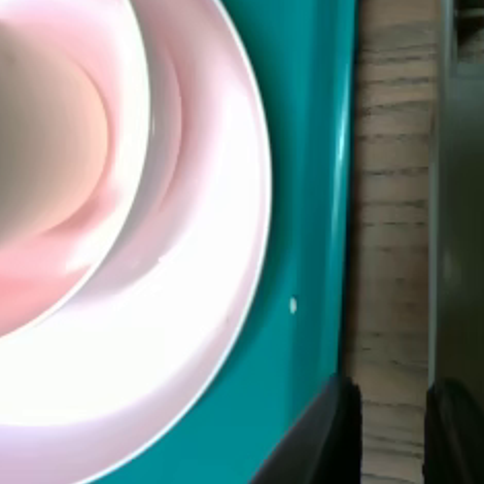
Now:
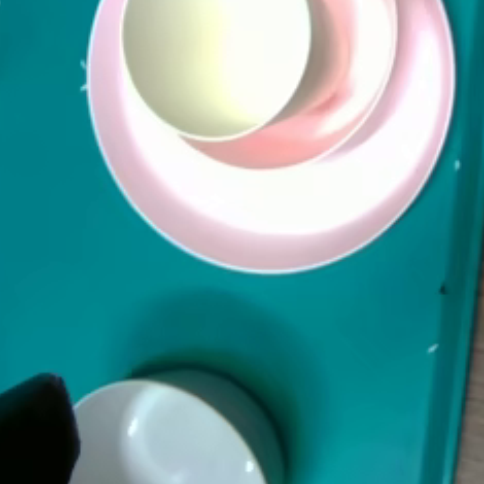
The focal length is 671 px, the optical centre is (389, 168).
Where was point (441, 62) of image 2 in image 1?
[255, 148]
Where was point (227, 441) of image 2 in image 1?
out of view
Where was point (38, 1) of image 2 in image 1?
out of view
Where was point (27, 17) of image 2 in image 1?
out of view
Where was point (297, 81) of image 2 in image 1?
out of view
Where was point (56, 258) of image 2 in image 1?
out of view
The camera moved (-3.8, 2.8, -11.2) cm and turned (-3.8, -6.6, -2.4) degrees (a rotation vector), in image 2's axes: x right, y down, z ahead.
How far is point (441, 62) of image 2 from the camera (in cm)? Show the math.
Match in image 1: (255, 148)
Lens distortion: small
Without the rotation = (255, 148) rotated by (3.8, 6.6, 2.4) degrees = (335, 100)
Disparity in x = 335 - 441 = -106 px
Pixels from centre = 335 - 389 = -54 px
Depth = (focal length * move right - pixels from centre * move ahead) / disparity = (671 * (-3.8) - (-54) * (-11.2)) / (-106) = (-2549.8 - 604.8) / (-106) = -3154.6 / (-106) = 29.8 cm
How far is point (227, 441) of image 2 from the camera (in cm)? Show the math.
Match in image 1: out of view, so can't triangulate
Estimated depth: about 35.1 cm
